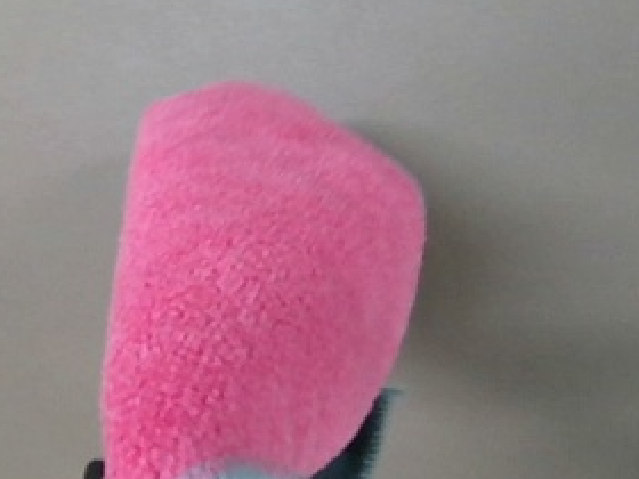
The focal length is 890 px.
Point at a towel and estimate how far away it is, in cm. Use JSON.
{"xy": [259, 297], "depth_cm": 16.7}
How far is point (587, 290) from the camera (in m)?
0.454
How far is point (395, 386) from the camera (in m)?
0.487
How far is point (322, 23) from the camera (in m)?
0.481
